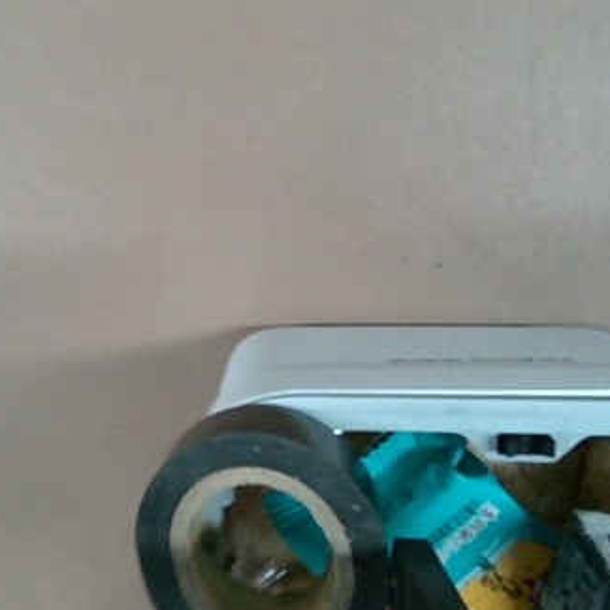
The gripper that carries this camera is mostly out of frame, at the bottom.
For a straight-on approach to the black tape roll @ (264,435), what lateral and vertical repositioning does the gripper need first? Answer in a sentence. To center the black tape roll @ (264,435) on the tool axis, the gripper moves 19 mm right and 39 mm up.
